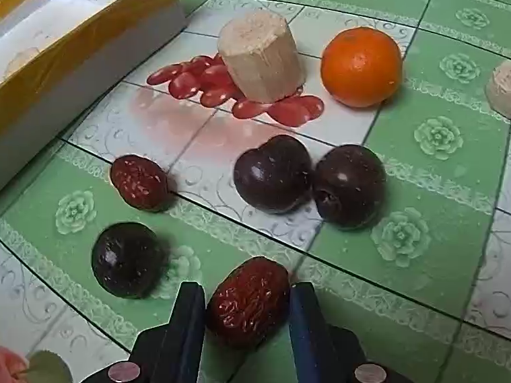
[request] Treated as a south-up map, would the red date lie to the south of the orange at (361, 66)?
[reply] no
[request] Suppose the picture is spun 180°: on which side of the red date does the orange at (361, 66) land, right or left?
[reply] left
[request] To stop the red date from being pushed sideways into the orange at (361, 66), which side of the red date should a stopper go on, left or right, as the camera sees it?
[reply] right
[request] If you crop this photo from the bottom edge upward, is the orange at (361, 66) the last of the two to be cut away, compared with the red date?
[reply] yes
